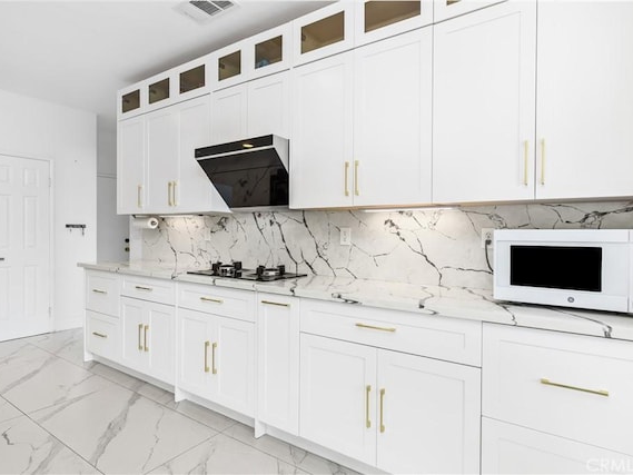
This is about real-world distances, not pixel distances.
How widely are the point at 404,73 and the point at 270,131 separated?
3.07 ft

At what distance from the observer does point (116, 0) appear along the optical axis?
93.7 inches

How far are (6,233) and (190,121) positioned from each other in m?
2.73

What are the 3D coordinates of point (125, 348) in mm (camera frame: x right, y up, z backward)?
(-1548, -901, -3012)

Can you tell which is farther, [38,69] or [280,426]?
[38,69]

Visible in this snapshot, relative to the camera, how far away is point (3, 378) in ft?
10.0

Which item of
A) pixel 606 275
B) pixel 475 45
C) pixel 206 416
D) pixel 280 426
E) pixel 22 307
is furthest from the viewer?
pixel 22 307

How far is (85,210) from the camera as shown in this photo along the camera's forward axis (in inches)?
186

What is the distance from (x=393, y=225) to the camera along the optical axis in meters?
2.32

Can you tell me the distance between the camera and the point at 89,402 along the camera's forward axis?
265 cm

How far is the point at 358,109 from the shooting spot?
2051 mm

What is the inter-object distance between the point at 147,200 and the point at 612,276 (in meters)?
3.27

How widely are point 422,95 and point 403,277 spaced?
105 cm

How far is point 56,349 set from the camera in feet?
12.5

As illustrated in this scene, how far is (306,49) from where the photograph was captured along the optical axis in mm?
2273

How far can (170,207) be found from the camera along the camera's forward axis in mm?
3105

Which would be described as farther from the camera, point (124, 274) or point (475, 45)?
point (124, 274)

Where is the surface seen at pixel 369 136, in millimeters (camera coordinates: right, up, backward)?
(294, 556, -2017)

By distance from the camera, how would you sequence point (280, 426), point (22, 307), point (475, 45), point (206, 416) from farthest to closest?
point (22, 307) → point (206, 416) → point (280, 426) → point (475, 45)

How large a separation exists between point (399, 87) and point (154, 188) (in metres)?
2.29

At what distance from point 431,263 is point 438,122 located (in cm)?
81

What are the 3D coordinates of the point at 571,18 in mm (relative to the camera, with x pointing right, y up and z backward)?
(1042, 896, -1487)

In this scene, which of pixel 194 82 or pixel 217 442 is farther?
pixel 194 82
